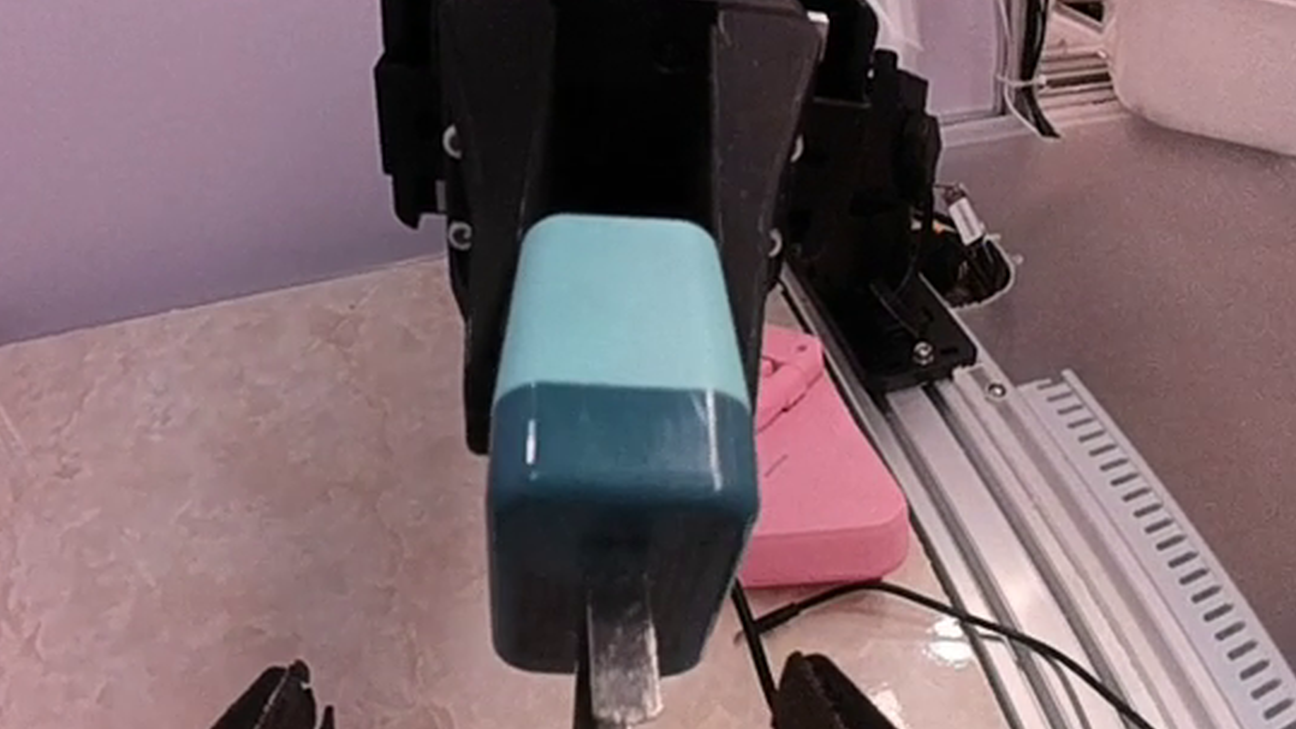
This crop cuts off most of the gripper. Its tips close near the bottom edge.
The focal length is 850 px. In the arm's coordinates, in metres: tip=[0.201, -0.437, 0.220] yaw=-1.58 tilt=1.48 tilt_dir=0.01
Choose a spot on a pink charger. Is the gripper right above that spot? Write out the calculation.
Pink charger: pixel (833, 523)
Going straight down, the gripper lands at: (544, 703)
Offset right in the picture ~ 0.088 m
Offset up in the picture ~ 0.158 m
Picture right, in the arm's axes = (cos(yaw), sin(yaw)) = (cos(-1.58), sin(-1.58)) = (-0.009, -1.000)
Picture up, in the arm's axes = (-sin(yaw), cos(yaw)) = (1.000, -0.009)
Move = offset right * picture right + offset up * picture up = 0.088 * (-0.009, -1.000) + 0.158 * (1.000, -0.009) = (0.157, -0.089) m
Goal = tip + move = (0.201, -0.437) + (0.157, -0.089) = (0.358, -0.526) m
Distance to move = sqrt(0.157**2 + (-0.089)**2) = 0.180 m
Lined up (within 0.02 m)? 0.180 >= 0.02, so no
